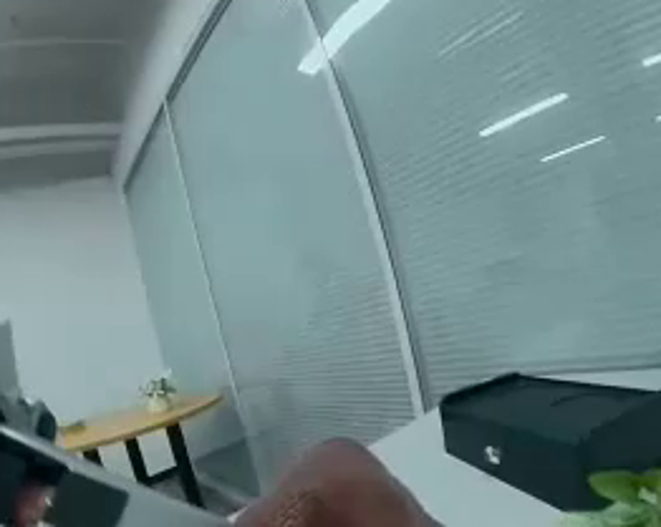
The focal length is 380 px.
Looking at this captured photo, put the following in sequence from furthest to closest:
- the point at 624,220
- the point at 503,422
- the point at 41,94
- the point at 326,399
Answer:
the point at 41,94 → the point at 326,399 → the point at 624,220 → the point at 503,422

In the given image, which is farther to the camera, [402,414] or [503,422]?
[402,414]

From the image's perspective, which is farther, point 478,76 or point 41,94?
point 41,94

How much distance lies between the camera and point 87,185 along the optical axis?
2.789 m

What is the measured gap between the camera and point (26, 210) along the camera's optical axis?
7.967ft

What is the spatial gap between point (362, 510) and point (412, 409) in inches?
40.24

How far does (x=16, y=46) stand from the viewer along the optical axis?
1.960m

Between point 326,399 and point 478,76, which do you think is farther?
point 326,399

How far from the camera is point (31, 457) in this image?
88 mm

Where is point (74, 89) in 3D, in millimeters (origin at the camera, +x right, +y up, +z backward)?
(-1847, 1414, -2508)

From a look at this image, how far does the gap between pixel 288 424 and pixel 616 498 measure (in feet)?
4.683

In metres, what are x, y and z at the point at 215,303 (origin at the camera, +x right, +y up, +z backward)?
(-0.579, -0.192, -1.876)

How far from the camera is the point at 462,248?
91.9 cm

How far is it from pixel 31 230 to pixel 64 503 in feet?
10.376

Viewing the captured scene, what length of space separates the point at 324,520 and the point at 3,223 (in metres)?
3.267

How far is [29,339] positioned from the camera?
211.3 cm

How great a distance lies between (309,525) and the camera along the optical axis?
0.298 ft

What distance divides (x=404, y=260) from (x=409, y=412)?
43.2 centimetres

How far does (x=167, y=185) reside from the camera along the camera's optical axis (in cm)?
216.9

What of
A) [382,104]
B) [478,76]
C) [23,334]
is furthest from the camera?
[23,334]

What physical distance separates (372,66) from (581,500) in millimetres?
1089

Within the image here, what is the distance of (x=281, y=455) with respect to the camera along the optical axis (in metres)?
1.558

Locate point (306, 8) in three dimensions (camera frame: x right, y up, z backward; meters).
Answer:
(-0.058, 0.843, -1.209)
